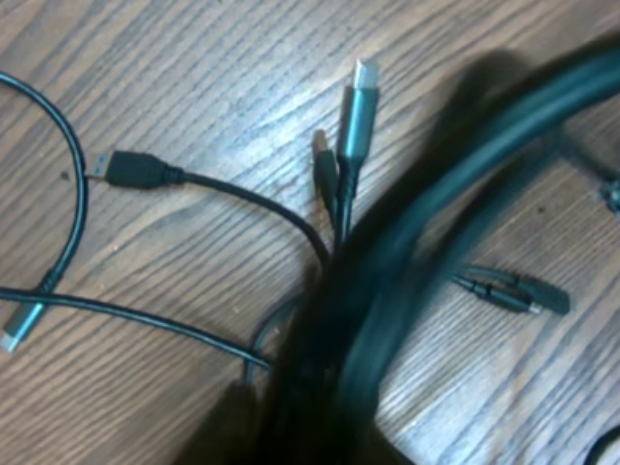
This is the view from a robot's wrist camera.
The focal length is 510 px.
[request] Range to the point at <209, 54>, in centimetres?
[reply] Depth: 25.2 cm.
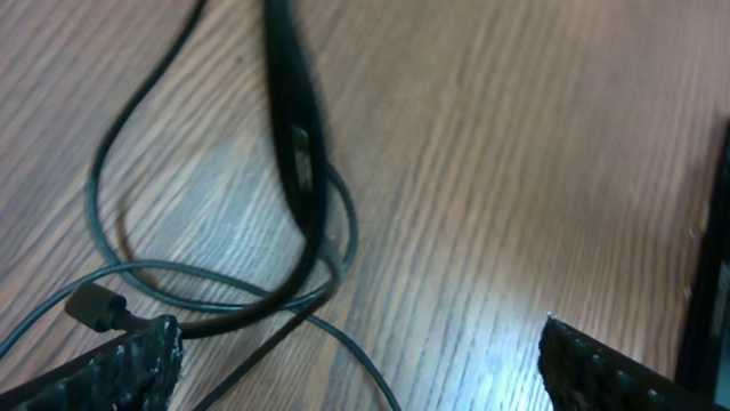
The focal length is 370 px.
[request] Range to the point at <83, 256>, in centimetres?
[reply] Depth: 19.5 cm.
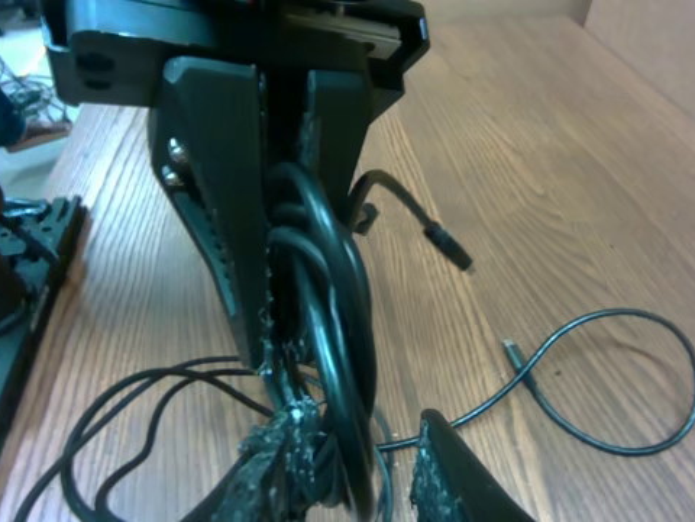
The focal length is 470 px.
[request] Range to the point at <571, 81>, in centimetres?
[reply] Depth: 66.3 cm.
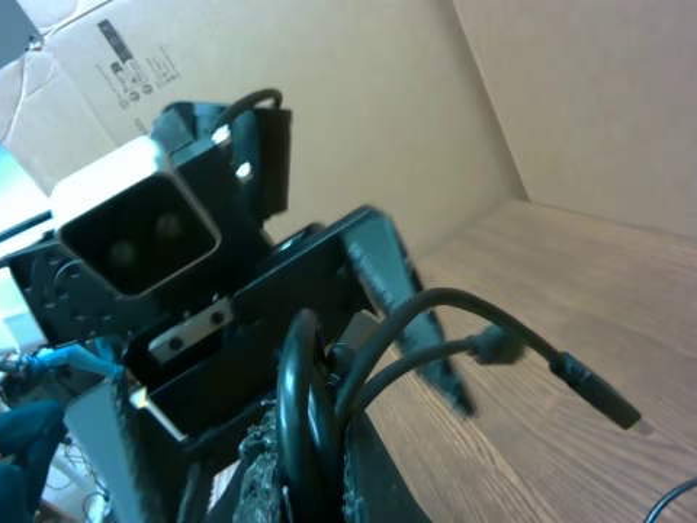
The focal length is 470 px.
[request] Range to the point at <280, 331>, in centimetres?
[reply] Depth: 19.6 cm.
